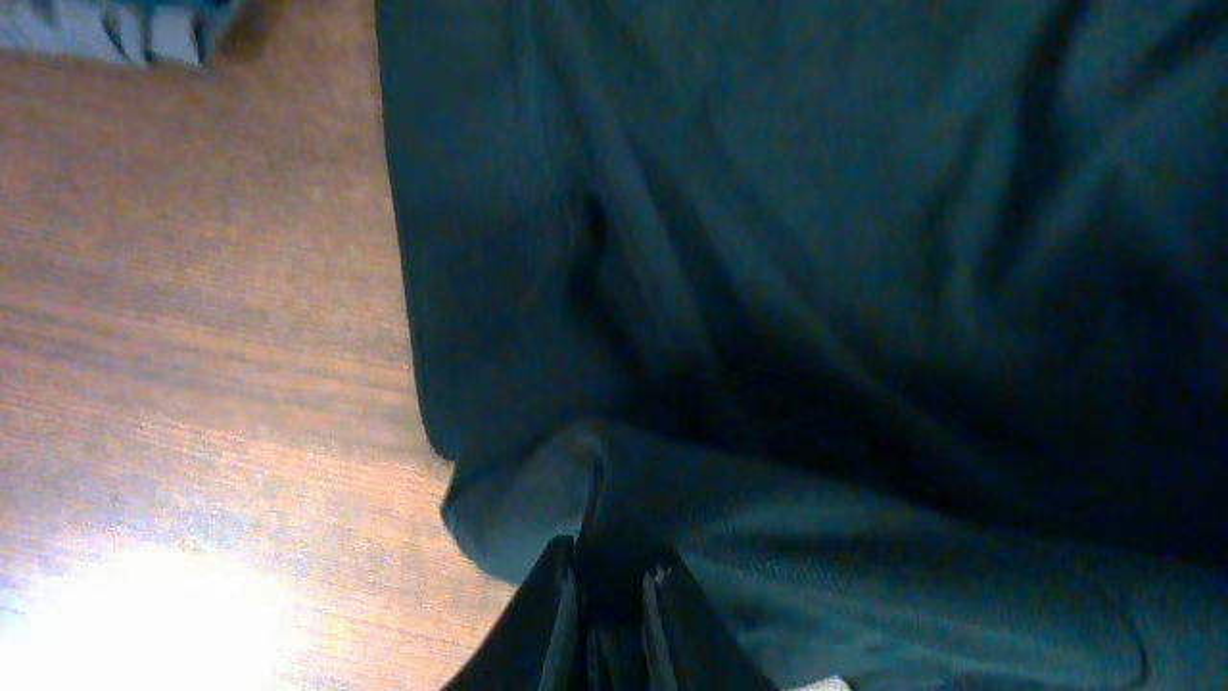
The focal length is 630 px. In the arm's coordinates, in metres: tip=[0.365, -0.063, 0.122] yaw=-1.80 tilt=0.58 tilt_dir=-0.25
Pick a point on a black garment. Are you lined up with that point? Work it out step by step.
Black garment: pixel (816, 233)
Going straight down, the gripper lands at: (607, 487)
Offset right in the image: about 0.071 m
Offset up in the image: about 0.088 m
Image right, in the arm's axes = (cos(yaw), sin(yaw)) = (cos(-1.80), sin(-1.80)) = (-0.227, -0.974)
Image up, in the arm's axes = (-sin(yaw), cos(yaw)) = (0.974, -0.227)
Move = offset right * image right + offset up * image up = 0.071 * (-0.227, -0.974) + 0.088 * (0.974, -0.227) = (0.070, -0.089) m
Goal = tip + move = (0.365, -0.063) + (0.070, -0.089) = (0.435, -0.152) m
Length of the move = sqrt(0.070^2 + (-0.089)^2) = 0.113 m
Lined up (within 0.02 m)? 0.113 >= 0.02, so no
